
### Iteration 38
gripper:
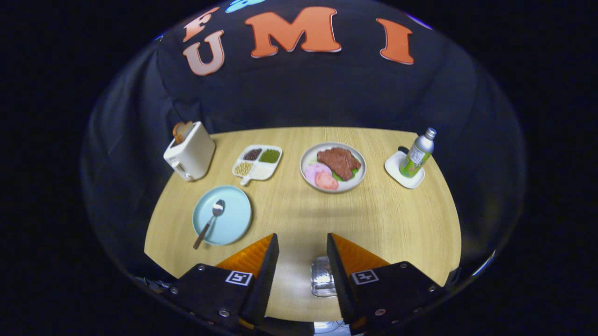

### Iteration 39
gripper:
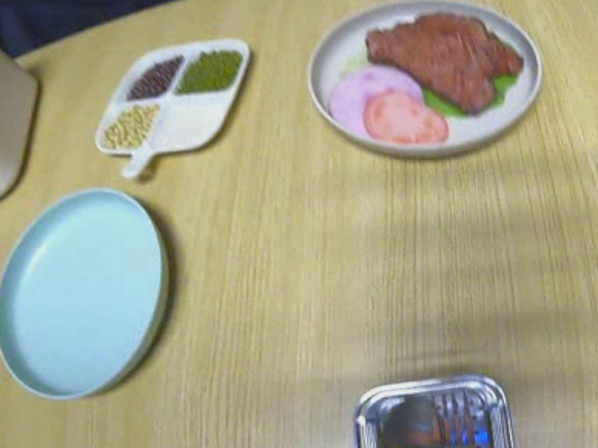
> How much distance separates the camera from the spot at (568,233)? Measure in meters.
0.321 m
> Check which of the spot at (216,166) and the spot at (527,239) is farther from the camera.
the spot at (216,166)
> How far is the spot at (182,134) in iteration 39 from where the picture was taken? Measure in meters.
0.479 m
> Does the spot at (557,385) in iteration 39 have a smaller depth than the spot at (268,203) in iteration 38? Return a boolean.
true
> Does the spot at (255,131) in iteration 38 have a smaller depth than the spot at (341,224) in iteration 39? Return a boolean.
false
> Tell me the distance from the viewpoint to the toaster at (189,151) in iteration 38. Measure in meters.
0.431 m
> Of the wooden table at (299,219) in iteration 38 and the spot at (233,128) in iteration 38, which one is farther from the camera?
the spot at (233,128) in iteration 38
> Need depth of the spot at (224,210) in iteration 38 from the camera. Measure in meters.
0.402 m
